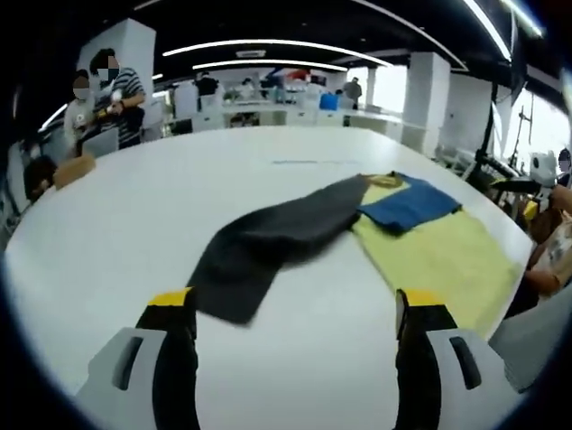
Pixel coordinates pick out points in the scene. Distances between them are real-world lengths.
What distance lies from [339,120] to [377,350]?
266.6cm

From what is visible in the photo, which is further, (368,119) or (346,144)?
(368,119)

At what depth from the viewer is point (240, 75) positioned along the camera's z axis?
4899 millimetres

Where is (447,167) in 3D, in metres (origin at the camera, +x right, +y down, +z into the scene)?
(2.736, -0.799, 2.338)

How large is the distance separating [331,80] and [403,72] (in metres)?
2.418

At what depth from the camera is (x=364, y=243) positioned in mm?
254

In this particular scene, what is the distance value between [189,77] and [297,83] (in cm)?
328.0

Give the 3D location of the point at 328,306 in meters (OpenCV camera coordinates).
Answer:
(0.044, 0.096, 0.181)

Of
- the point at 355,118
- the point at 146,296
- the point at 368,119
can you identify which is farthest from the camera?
the point at 355,118

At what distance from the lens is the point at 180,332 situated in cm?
6.6

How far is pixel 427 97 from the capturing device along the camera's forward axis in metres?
2.622

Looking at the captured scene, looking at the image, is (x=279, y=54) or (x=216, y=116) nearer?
(x=216, y=116)

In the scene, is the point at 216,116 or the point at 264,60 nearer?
the point at 216,116

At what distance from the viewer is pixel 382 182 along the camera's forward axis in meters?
0.416

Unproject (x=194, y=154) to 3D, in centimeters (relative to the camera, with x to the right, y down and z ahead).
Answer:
(-32.2, -21.0, 59.3)

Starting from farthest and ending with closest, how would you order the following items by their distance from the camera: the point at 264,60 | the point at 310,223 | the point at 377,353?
the point at 264,60
the point at 310,223
the point at 377,353

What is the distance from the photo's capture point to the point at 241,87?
16.192 ft

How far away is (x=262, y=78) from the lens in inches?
200.94

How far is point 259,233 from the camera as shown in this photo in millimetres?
247

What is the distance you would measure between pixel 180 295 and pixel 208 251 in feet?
0.435

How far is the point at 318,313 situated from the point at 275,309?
44 millimetres

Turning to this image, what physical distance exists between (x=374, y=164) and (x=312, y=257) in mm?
434

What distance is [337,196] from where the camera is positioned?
35.7 cm
